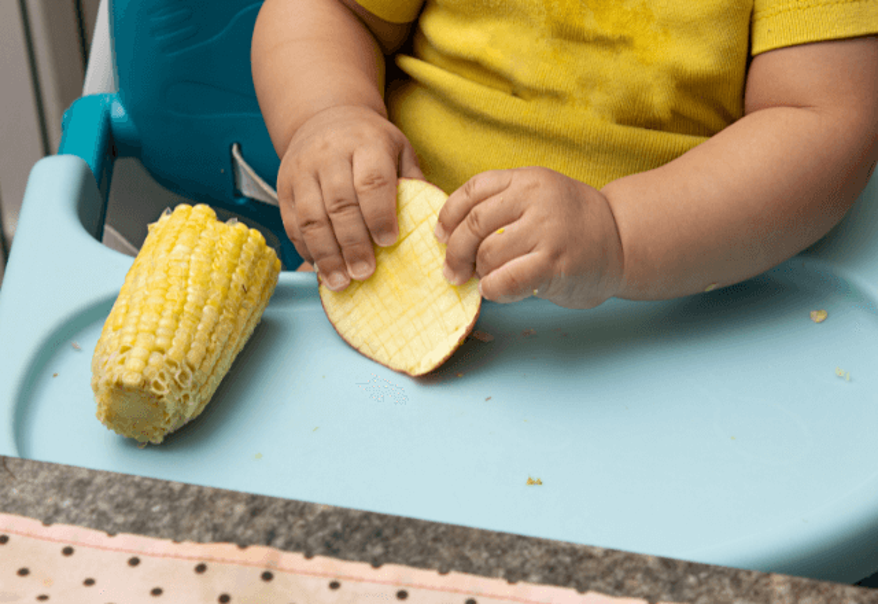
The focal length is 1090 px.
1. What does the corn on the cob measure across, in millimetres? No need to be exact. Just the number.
48
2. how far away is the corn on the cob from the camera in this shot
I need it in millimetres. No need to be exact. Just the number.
399
